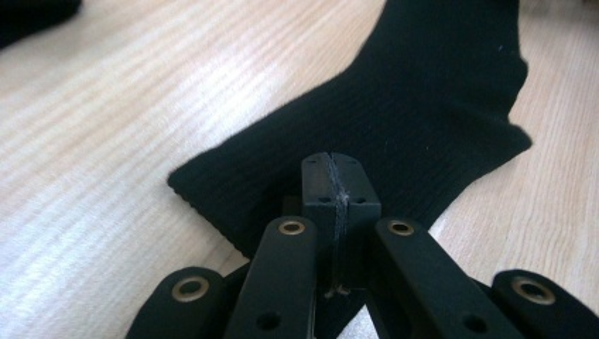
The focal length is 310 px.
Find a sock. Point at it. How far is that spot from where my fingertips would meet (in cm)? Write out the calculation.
Where the fingertips would meet: at (325, 190), depth ≈ 11.4 cm
Sock: at (408, 113), depth ≈ 13.9 cm
Forward = object depth − fingertip depth = 13.9 − 11.4 = 2.5 cm
Right of the fingertips ≈ 4.0 cm
Down from the fingertips ≈ -3.3 cm
Distance = √(forward² + right² + down²) = √(2.5² + 4.0² + (-3.3)²) = 5.8 cm
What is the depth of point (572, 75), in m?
0.191
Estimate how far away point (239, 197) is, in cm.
10.2
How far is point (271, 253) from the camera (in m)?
0.060
